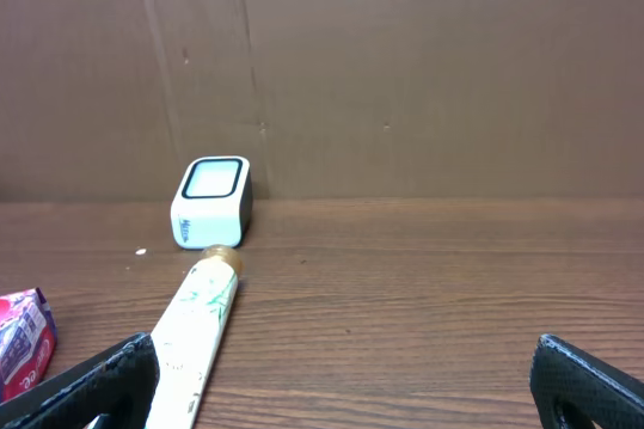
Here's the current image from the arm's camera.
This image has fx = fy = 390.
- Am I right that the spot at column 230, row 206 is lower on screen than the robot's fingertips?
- No.
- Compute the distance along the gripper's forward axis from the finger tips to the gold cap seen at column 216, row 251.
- Projected onto the approach axis, the distance from the fingertips to the gold cap seen at column 216, row 251 comes to 0.30 m.
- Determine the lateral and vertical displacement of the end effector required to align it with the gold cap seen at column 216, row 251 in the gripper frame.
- To line the gripper up with the gold cap seen at column 216, row 251 in its own frame, it should move 0.14 m to the left and 0.14 m down.
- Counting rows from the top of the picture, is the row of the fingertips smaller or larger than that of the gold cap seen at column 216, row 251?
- The row number is larger for the fingertips.
